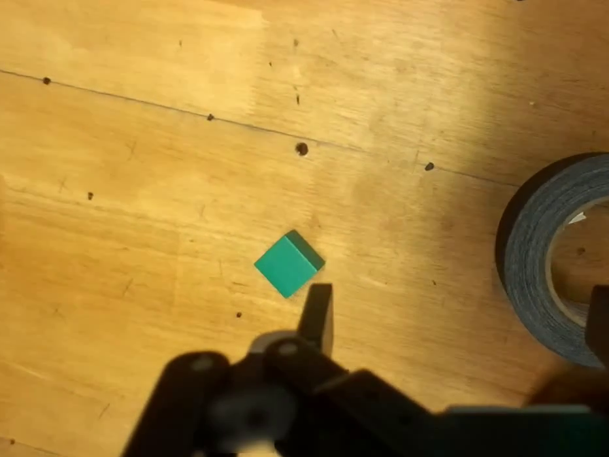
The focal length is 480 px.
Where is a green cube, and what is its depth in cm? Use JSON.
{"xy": [287, 264], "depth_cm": 33.1}
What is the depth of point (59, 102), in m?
0.349
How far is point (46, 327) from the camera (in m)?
0.387
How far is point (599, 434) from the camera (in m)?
0.090
